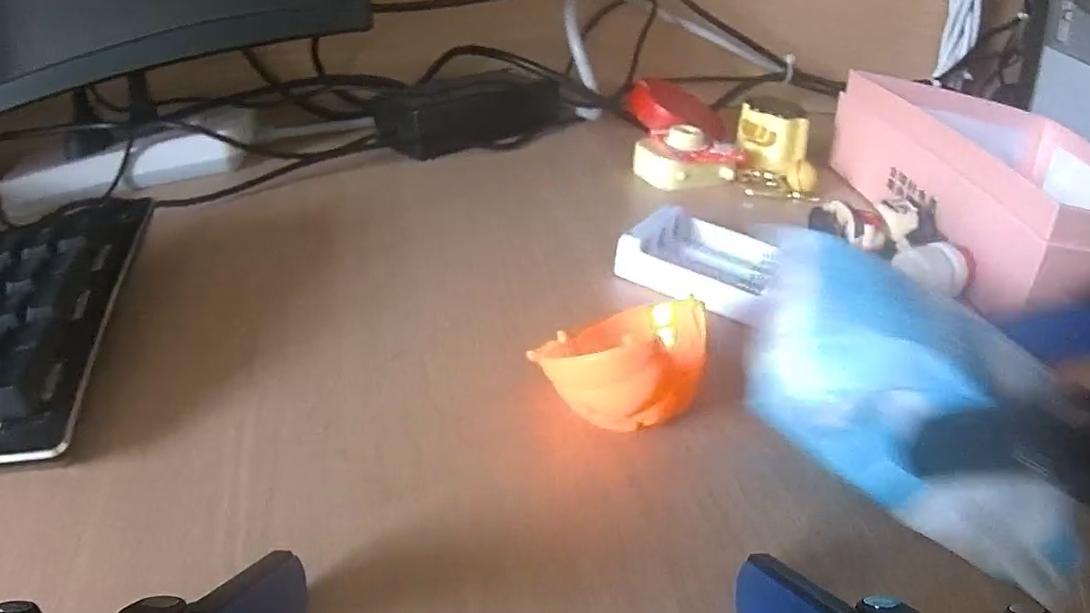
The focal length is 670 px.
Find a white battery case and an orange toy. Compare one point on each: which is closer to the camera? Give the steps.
White battery case: at (698, 252), depth ≈ 26.2 cm
Orange toy: at (627, 369), depth ≈ 17.1 cm
Depths: 17.1 < 26.2
Closer: orange toy
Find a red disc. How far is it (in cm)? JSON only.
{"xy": [667, 104], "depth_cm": 35.8}
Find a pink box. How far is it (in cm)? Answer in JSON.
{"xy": [1004, 185], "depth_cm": 22.2}
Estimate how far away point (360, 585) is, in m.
0.151
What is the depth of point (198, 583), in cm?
14.8
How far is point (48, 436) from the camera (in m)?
0.164
